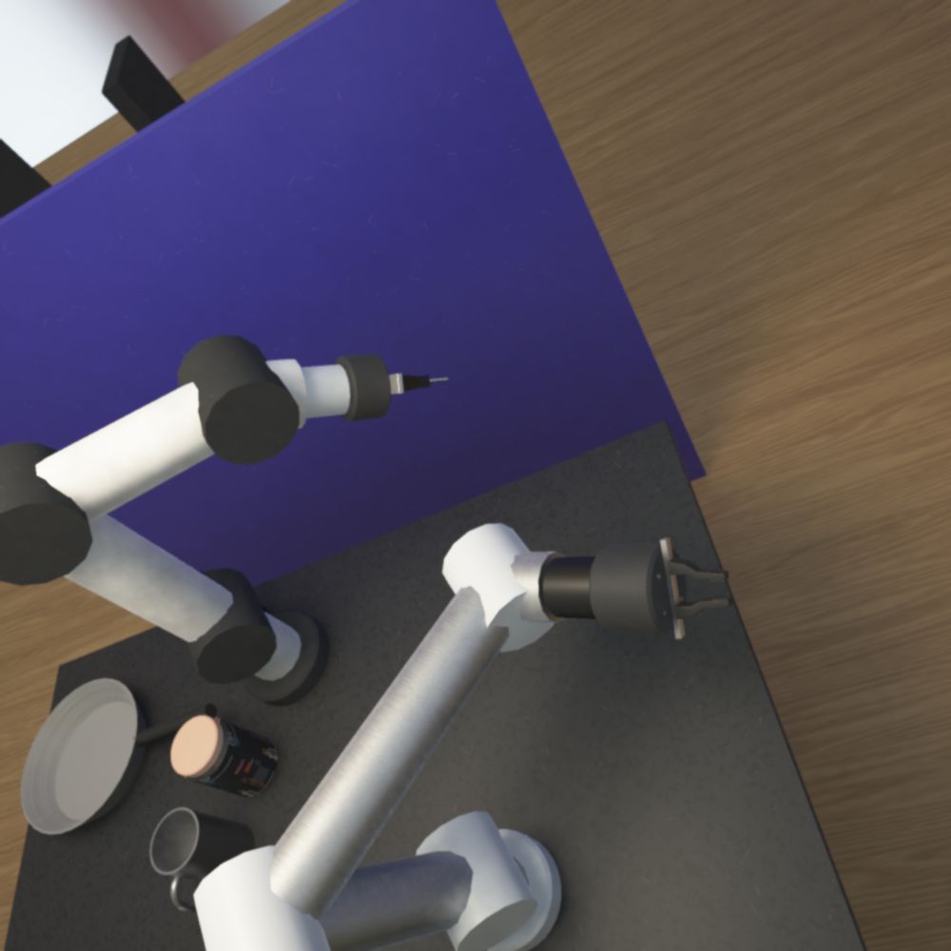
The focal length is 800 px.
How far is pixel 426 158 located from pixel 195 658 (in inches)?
29.36

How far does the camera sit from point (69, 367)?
4.315 ft

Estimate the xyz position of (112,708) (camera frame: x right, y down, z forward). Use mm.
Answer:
(-611, 393, 1348)

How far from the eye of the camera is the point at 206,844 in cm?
101.9

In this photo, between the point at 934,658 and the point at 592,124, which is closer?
the point at 934,658

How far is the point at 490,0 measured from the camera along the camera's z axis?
96.1cm

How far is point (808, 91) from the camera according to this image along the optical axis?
7.528 feet

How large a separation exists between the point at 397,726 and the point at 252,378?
1.315 feet

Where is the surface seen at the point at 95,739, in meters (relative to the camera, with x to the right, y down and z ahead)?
(-0.631, 0.438, 1.330)

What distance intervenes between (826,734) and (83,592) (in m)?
2.247

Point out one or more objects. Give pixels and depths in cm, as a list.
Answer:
- mug (206, 851): 101.9 cm

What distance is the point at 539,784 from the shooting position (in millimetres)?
963

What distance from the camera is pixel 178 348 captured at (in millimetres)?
1315

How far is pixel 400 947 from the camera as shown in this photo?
0.938 metres

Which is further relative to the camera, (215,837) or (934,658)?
(934,658)

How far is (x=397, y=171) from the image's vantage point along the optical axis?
112.0 cm

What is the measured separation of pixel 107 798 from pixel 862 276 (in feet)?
6.177
